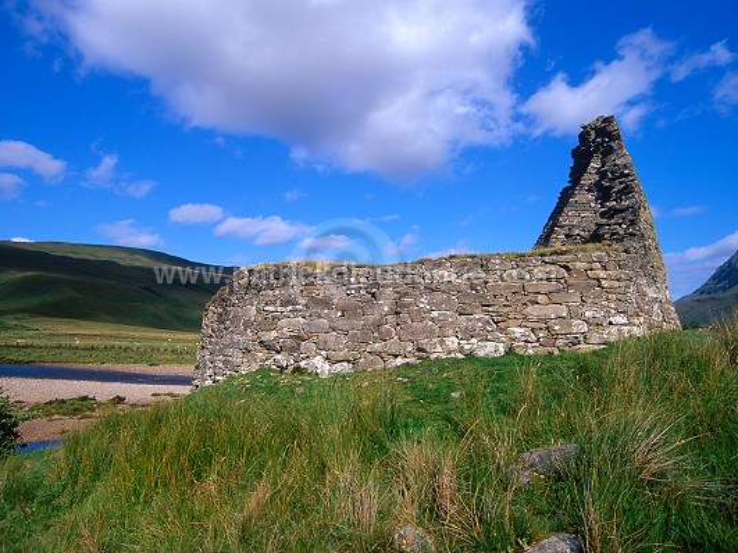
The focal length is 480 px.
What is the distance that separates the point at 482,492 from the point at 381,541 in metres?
0.99

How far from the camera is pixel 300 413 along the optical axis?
6445 mm

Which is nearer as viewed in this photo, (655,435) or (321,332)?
(655,435)

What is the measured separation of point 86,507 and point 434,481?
3978mm

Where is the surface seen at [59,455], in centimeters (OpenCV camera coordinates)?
(-497, 287, 753)

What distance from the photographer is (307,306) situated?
13.3m

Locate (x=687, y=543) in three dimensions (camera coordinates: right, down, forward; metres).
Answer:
(2.27, 1.91, 3.45)

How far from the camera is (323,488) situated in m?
4.56

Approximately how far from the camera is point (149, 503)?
519 centimetres

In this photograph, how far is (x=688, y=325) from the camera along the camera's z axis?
14585mm

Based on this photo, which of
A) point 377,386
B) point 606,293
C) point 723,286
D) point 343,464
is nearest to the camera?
point 343,464

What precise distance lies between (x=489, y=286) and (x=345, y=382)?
504 centimetres

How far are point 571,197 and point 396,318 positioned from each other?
7.04m

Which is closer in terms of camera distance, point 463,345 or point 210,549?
point 210,549

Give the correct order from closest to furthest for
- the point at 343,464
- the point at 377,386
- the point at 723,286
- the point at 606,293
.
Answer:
the point at 343,464
the point at 377,386
the point at 606,293
the point at 723,286

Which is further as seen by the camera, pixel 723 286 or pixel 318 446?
pixel 723 286

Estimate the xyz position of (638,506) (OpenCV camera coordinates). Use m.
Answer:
(2.03, 1.74, 3.64)

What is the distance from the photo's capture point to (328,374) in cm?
1272

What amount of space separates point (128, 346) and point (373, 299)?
2563 inches

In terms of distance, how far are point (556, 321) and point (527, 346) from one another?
0.93 m

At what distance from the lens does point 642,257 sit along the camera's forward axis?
1265cm

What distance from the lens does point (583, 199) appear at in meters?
14.9

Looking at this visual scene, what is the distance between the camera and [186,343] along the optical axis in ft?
254
